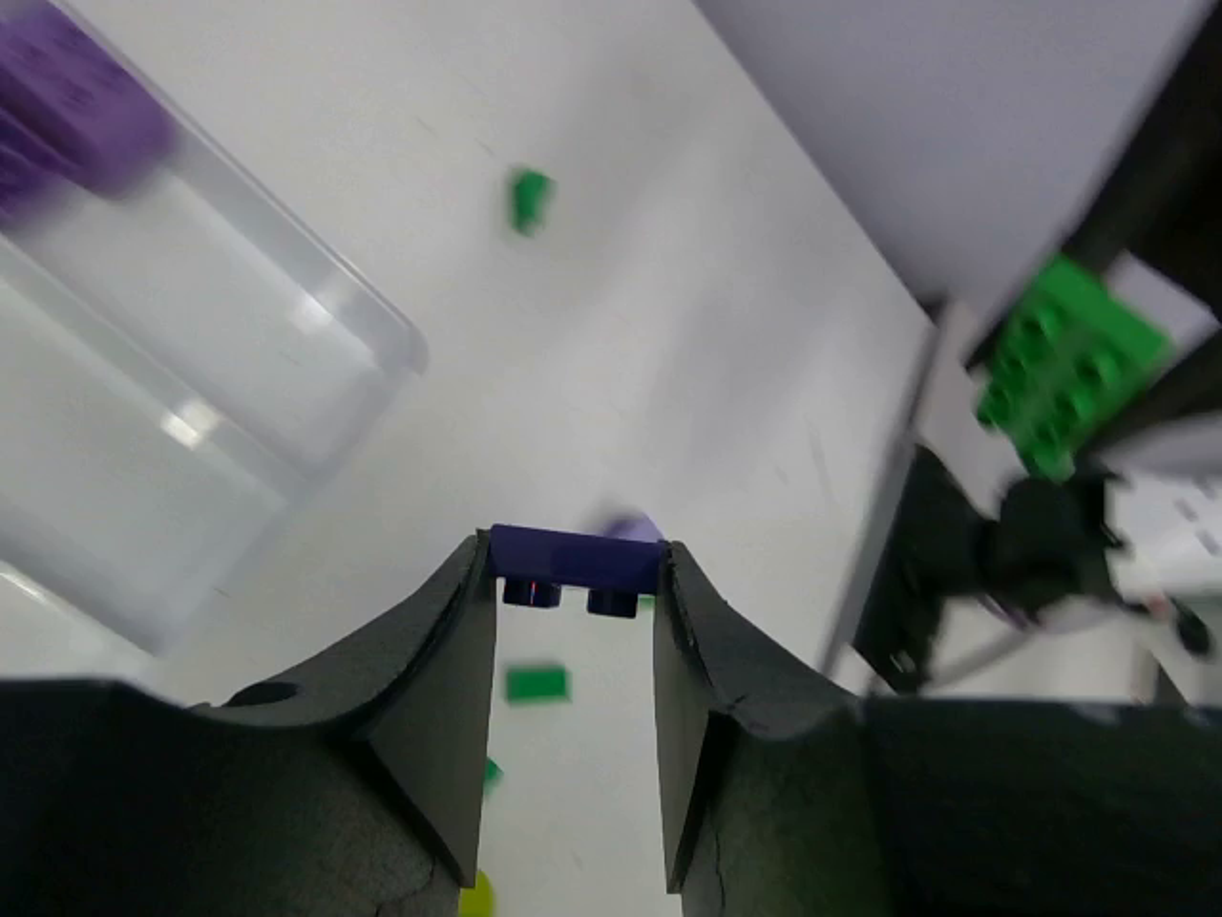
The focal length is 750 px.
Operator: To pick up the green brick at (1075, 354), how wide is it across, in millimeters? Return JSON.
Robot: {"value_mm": 44}
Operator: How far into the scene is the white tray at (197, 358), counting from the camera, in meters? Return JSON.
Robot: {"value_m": 0.304}
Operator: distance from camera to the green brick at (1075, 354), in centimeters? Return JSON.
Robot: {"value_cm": 17.4}
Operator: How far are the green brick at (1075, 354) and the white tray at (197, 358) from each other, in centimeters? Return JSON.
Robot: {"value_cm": 30.7}
